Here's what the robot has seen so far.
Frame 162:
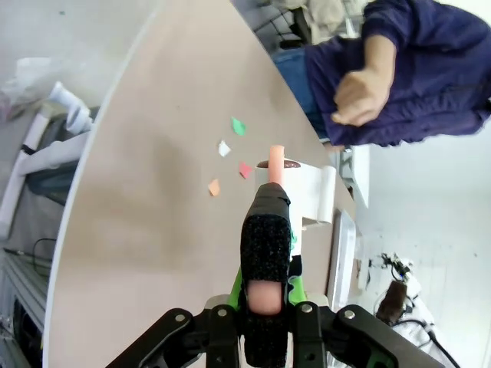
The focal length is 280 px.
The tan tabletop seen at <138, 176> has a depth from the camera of 265 mm.
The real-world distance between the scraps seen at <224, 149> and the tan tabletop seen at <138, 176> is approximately 150 mm.
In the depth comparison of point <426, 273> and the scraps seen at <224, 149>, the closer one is the scraps seen at <224, 149>.
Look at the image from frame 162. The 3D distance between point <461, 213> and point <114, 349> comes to 3019 mm.
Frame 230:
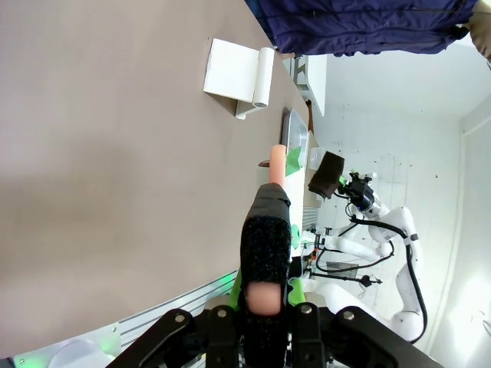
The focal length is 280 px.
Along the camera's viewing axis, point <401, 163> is 2494 mm out.
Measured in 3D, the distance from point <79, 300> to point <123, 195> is 135 mm.
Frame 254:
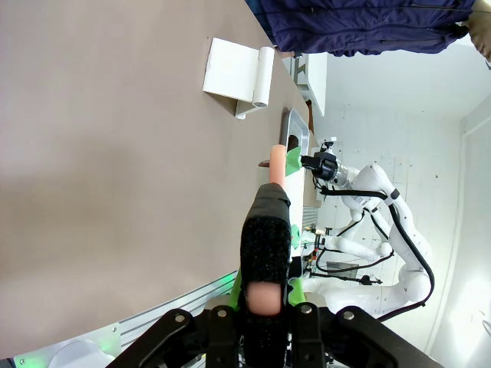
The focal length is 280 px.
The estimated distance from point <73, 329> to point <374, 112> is 2962 mm.
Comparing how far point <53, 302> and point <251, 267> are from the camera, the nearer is point <251, 267>.
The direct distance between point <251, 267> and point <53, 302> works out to 251 mm.
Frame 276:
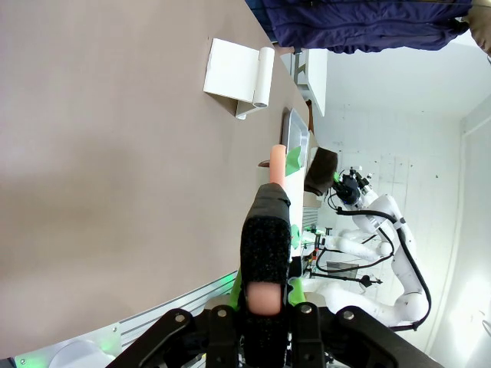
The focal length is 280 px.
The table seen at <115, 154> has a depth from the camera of 291 mm.
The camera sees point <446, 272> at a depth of 2308 mm.
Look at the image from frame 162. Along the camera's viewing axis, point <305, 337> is 80 mm out.
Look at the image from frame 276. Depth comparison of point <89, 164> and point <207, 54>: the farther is point <207, 54>.
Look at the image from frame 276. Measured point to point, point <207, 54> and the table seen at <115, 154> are 247 mm apart.
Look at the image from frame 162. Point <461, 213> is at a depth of 2135 mm.
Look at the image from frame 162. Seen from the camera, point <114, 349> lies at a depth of 215 mm.
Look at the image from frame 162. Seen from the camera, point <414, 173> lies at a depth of 2386 mm.
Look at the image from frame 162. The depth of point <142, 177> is 269 mm.
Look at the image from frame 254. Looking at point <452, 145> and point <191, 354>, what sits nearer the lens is point <191, 354>.
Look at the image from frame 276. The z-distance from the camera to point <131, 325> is 344 mm.
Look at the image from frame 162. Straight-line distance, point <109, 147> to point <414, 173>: 2842 mm.
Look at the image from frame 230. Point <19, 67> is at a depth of 171 mm.
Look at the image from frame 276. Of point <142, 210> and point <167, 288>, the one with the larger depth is point <167, 288>.
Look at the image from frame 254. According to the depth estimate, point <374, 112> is 2567 mm from the camera.
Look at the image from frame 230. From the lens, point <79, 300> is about 259 mm away.
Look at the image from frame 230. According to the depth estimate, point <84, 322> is 260 mm from the camera.
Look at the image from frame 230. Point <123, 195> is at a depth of 313 mm.
